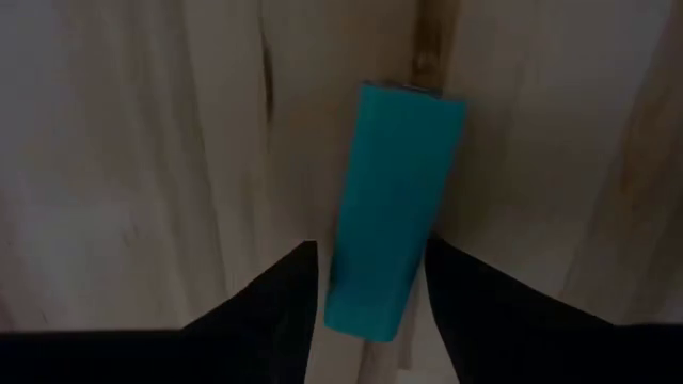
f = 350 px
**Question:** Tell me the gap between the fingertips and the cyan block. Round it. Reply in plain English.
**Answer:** roughly 3 cm

